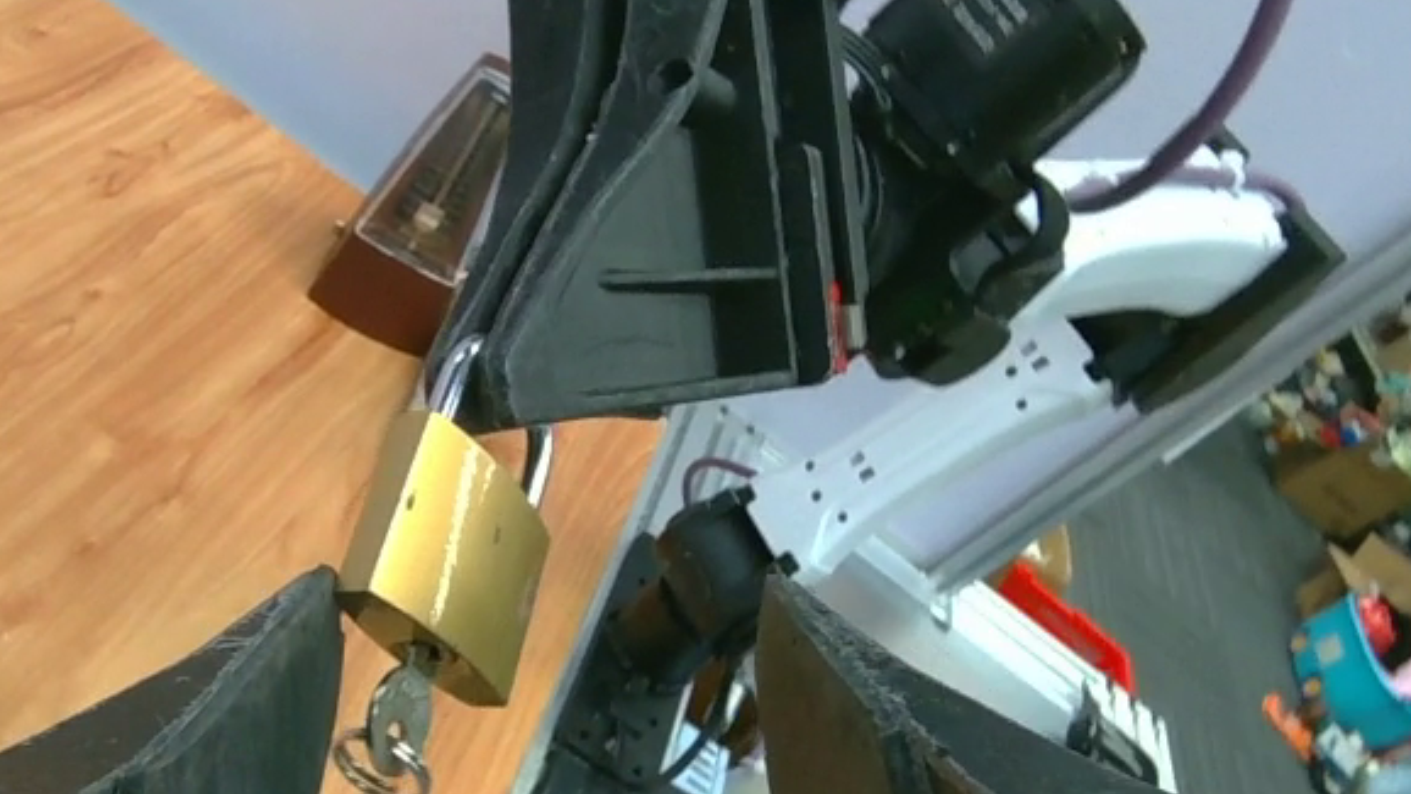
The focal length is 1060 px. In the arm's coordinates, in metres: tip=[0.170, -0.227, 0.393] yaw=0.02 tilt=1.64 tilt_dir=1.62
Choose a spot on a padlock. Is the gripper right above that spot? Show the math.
Padlock: pixel (443, 553)
Spot straight below the gripper: (512, 629)
Error right in the picture ≈ -0.015 m
Error up in the picture ≈ 0.003 m
Picture right, in the arm's axes = (cos(yaw), sin(yaw)) = (cos(0.02), sin(0.02)) = (1.000, 0.020)
Picture up, in the arm's axes = (-sin(yaw), cos(yaw)) = (-0.020, 1.000)
Move = error right × picture right + error up × picture up = -0.015 × (1.000, 0.020) + 0.003 × (-0.020, 1.000) = (-0.015, 0.003) m
New position = tip + move = (0.170, -0.227) + (-0.015, 0.003) = (0.155, -0.224) m
Distance to move = √((-0.015)² + 0.003²) = 0.015 m
Lined up (within 0.02 m)? 0.015 < 0.02, so yes
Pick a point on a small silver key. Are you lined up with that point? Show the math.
Small silver key: pixel (399, 714)
Spot straight below the gripper: (512, 629)
Error right in the picture ≈ -0.012 m
Error up in the picture ≈ -0.012 m
Picture right, in the arm's axes = (cos(yaw), sin(yaw)) = (cos(0.02), sin(0.02)) = (1.000, 0.020)
Picture up, in the arm's axes = (-sin(yaw), cos(yaw)) = (-0.020, 1.000)
Move = error right × picture right + error up × picture up = -0.012 × (1.000, 0.020) + (-0.012) × (-0.020, 1.000) = (-0.012, -0.012) m
New position = tip + move = (0.170, -0.227) + (-0.012, -0.012) = (0.158, -0.239) m
Distance to move = √((-0.012)² + (-0.012)²) = 0.017 m
Lined up (within 0.02 m)? 0.017 < 0.02, so yes
